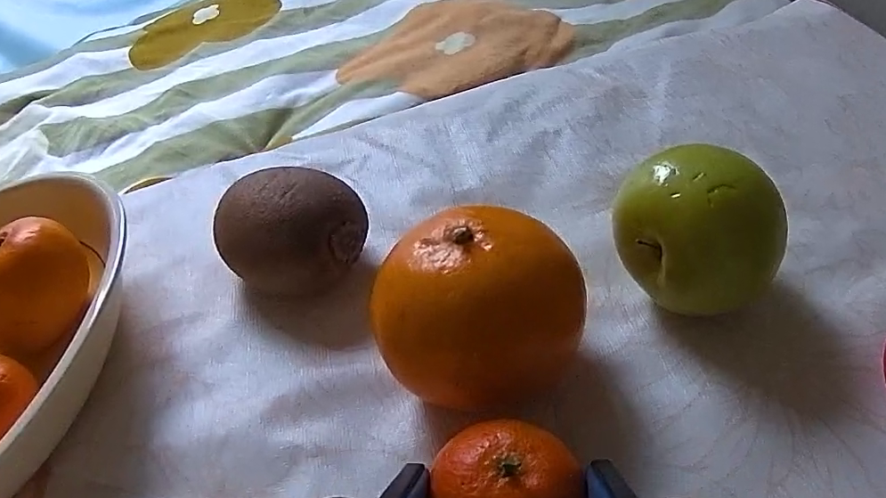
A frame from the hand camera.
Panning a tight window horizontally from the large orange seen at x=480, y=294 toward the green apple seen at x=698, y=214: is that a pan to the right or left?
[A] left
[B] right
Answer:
[B]
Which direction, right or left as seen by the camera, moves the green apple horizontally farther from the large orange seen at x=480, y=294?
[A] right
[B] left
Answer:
[A]
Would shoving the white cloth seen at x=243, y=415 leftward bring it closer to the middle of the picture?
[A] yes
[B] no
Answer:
[B]
